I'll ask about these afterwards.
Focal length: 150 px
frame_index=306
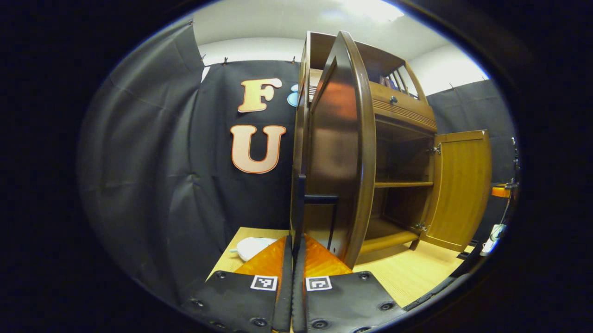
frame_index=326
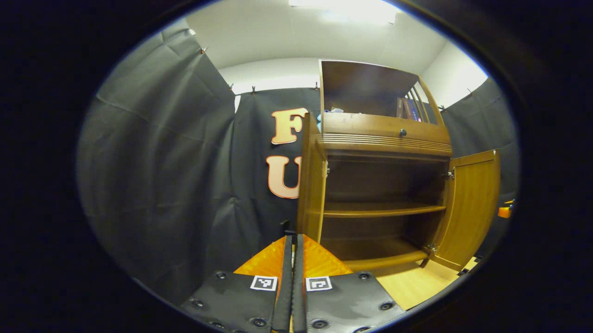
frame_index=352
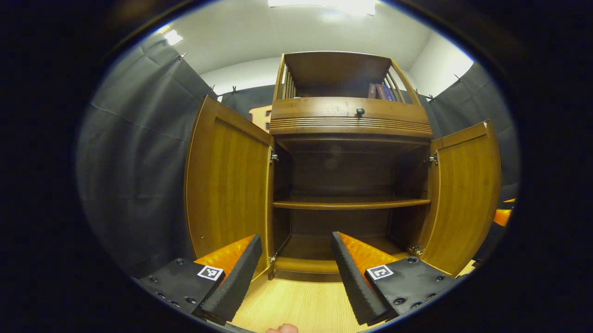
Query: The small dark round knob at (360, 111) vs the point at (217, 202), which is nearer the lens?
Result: point at (217, 202)
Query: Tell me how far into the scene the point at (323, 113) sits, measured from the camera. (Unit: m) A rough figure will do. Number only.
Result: 0.44
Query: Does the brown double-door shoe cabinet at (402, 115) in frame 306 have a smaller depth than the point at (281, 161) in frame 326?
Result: yes
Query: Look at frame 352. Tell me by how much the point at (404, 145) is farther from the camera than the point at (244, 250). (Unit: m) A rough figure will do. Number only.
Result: 0.32
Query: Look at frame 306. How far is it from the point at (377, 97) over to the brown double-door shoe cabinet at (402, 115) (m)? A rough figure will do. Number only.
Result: 0.12
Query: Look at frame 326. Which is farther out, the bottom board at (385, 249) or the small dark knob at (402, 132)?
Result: bottom board
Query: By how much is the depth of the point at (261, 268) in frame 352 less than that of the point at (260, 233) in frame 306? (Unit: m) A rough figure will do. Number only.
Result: 0.33
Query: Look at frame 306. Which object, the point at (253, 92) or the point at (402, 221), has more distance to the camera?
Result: point at (253, 92)
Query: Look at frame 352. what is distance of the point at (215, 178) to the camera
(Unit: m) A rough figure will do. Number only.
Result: 0.23
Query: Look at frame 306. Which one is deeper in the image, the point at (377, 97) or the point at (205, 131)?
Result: point at (205, 131)
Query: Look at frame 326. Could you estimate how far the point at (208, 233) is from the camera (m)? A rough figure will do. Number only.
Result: 0.75
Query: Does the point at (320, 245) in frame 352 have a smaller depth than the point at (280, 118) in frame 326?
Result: yes
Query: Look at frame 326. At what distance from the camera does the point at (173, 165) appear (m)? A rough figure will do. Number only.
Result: 0.53
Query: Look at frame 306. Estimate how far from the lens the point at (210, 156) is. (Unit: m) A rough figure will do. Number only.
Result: 0.83
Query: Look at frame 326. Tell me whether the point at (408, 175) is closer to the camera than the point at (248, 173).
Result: yes
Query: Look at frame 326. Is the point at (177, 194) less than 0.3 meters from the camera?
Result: no
